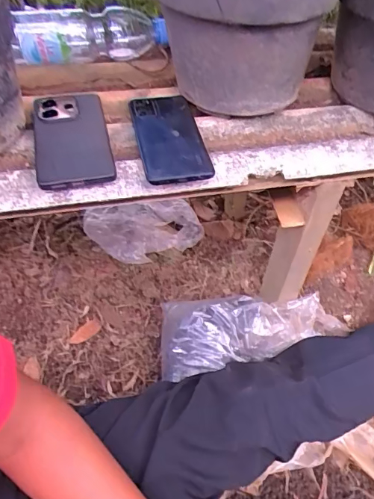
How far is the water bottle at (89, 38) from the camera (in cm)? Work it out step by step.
Endpoints: (13, 37), (167, 33)
Real span ≈ 22.8 cm
Apparent span = sqrt((167 - 13)^2 + (37 - 33)^2) = 154 px
Focal length ≈ 420 px
Depth = focal length * real span / apparent span = 420 * 22.8 / 154 = 62.2 cm
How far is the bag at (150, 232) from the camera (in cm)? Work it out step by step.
Endpoints: (89, 238), (201, 225)
Real span ≈ 25.9 cm
Apparent span = sqrt((201 - 89)^2 + (238 - 225)^2) = 113 px
Depth = focal length * real span / apparent span = 420 * 25.9 / 113 = 96.3 cm
